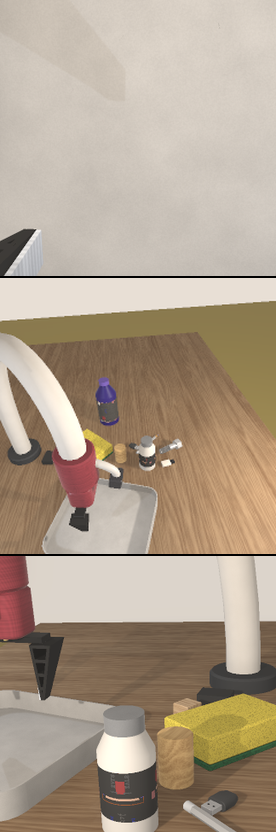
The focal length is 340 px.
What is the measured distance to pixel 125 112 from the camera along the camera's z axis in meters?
0.15

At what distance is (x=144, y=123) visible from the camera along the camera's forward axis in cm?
15.2

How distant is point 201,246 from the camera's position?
0.549ft

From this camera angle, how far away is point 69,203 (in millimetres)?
166

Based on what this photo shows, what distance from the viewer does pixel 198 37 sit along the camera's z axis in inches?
5.52

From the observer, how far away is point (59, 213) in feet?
0.55

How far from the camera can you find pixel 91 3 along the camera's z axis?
0.458 ft

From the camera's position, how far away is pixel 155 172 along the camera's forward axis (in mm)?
158
